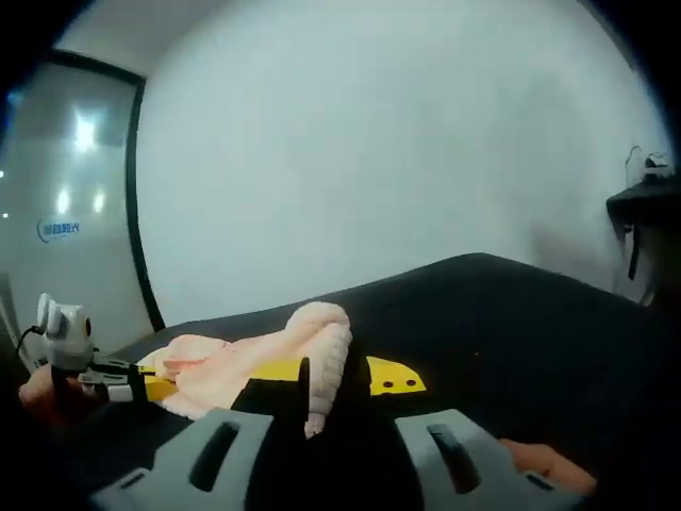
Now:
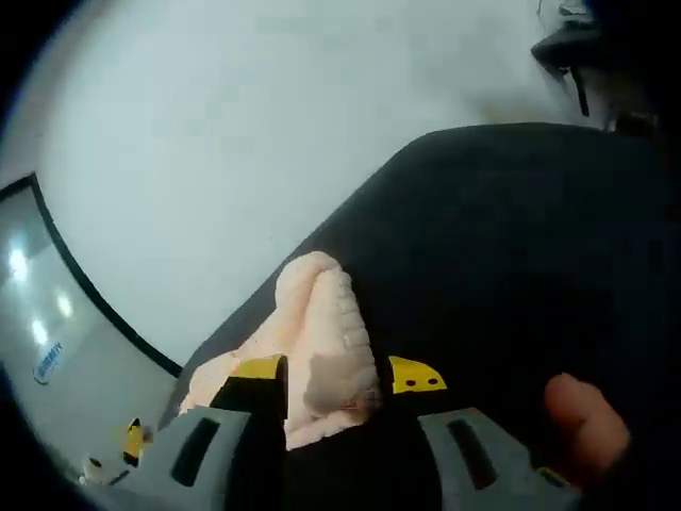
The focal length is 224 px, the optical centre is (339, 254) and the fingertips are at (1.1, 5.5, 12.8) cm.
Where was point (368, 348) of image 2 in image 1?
[335, 390]
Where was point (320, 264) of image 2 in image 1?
[336, 316]
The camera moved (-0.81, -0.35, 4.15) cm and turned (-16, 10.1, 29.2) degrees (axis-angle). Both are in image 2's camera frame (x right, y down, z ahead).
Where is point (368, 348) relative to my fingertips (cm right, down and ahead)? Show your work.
Match in image 1: (335, 390)
Lens distortion: too large to triangulate
Estimated depth ≈ 13.0 cm
Right of the camera ≈ 1.8 cm
Down from the camera ≈ 5.8 cm
From the fingertips = (right, down, depth) - fingertips = (1.8, 5.8, 13.0) - (1.1, 5.5, 12.8) = (0.7, 0.3, 0.2) cm
Between the fingers? yes
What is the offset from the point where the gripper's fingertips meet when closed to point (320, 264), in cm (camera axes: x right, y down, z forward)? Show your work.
Match in image 1: (336, 316)
Lens distortion: small
With the camera's turn undone = (336, 316) rotated by (16, -10.1, -29.2) degrees = (313, 258)
Disparity in x = 313 - 320 = -7 px, too small to triangulate
Estimated depth ≈ 20.5 cm
Right of the camera = (x - centre x) · depth / focal length = (320 - 339) · 20.5 / 224 = -1.7 cm
Down from the camera = (y - centre y) · depth / focal length = (264 - 254) · 20.5 / 224 = 0.9 cm
From the fingertips = (right, down, depth) - fingertips = (-1.7, 0.9, 20.5) - (1.1, 5.5, 12.8) = (-2.8, -4.6, 7.7) cm
Between the fingers? no
